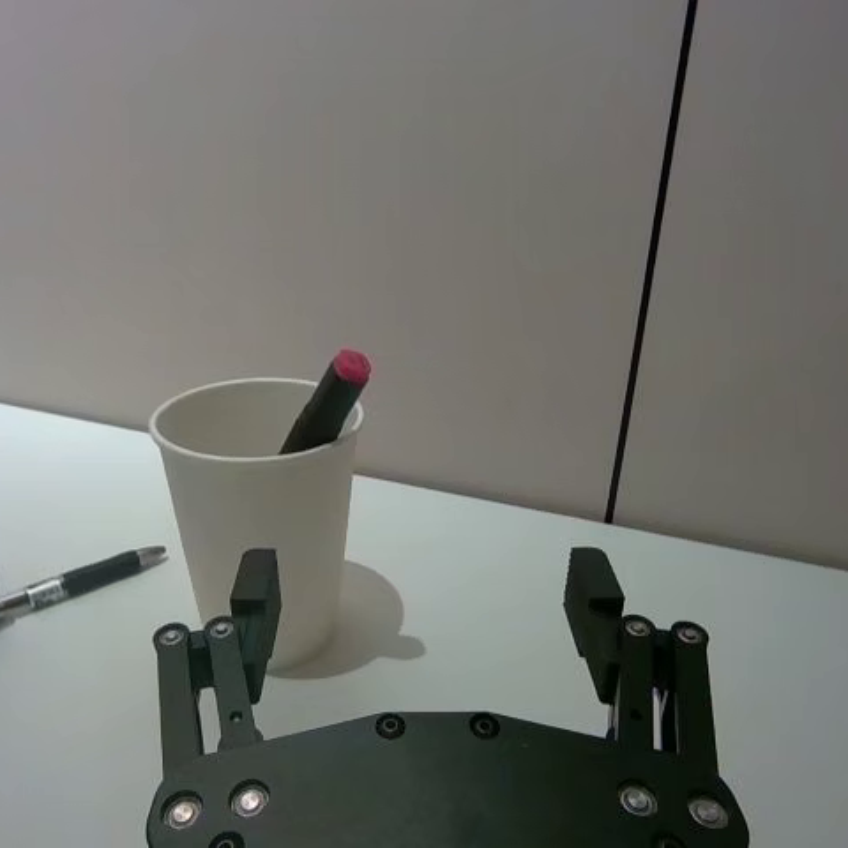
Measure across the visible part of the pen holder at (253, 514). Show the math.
True span ≈ 13.1 cm
Edges: (255, 378), (322, 649)
Span in pixels = √((322 − 255)² + (649 − 378)²) = 279 px
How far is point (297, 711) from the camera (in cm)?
29.2
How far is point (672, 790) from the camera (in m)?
0.104
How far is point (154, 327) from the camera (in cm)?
50.6
